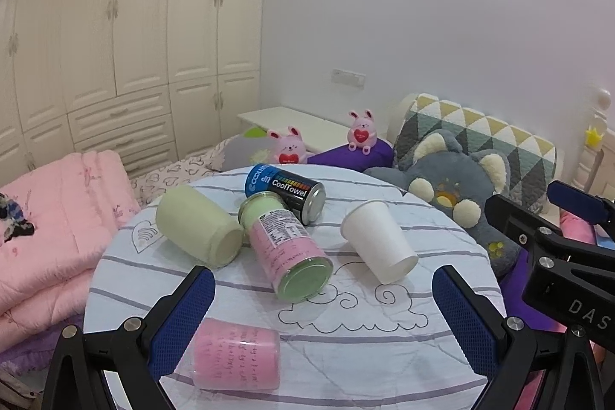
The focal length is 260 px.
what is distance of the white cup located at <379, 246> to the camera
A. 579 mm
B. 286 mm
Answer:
B.
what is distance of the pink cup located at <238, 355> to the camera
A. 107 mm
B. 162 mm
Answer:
B.
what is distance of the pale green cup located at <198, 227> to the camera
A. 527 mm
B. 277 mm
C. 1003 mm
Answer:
B.
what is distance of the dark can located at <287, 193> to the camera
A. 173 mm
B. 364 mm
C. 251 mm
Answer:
B.
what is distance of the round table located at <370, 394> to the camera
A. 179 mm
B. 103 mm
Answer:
A.
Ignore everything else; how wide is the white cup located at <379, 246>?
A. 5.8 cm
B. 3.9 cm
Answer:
A.
